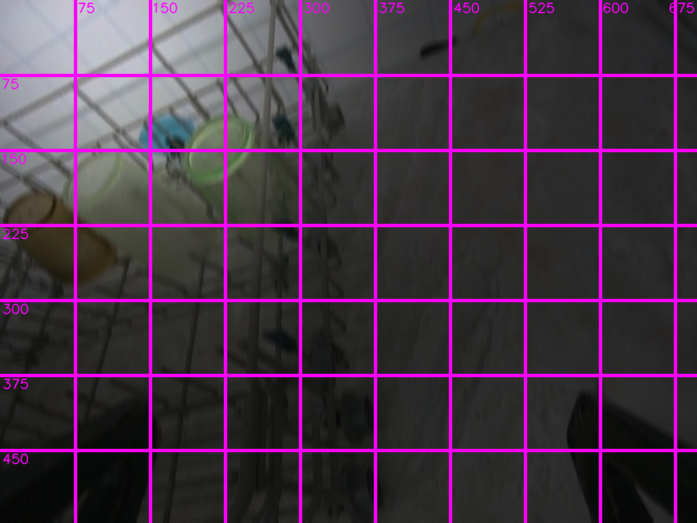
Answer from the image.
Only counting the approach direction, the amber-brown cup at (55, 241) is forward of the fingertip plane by 283 mm.
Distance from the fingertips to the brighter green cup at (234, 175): 266 mm.
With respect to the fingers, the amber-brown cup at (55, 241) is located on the left.
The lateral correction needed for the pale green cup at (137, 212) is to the left.
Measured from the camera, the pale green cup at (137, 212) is 346 mm away.
